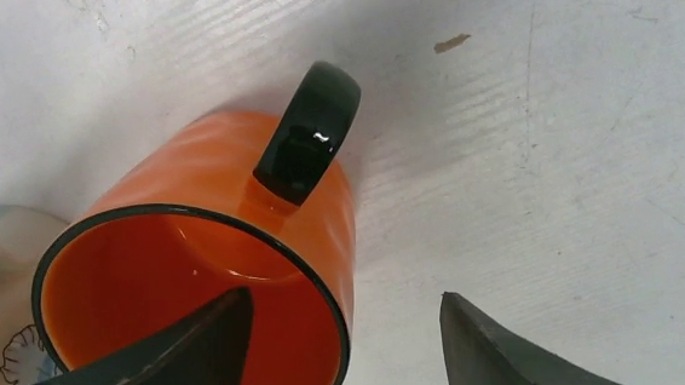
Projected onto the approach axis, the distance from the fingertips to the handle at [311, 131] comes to 0.009 metres.
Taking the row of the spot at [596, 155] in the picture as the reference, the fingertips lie below it.
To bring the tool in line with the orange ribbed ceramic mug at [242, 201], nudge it left.
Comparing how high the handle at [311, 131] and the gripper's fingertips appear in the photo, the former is higher.
